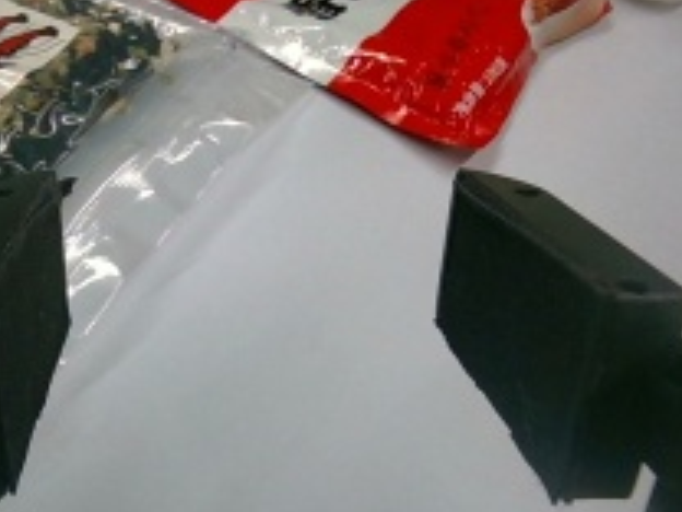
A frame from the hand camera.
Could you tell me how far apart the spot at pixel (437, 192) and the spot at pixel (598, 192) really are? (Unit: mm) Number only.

64

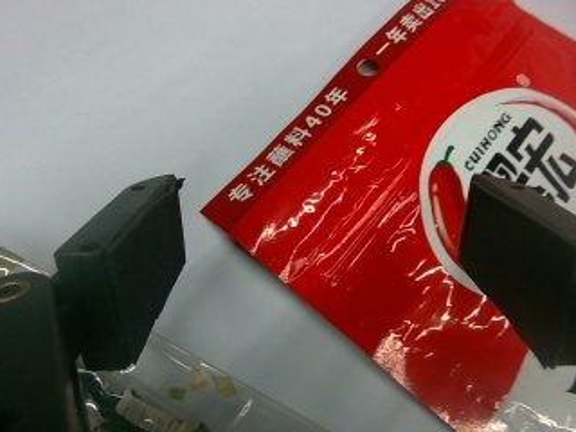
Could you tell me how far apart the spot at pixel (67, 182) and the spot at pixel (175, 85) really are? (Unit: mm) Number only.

48

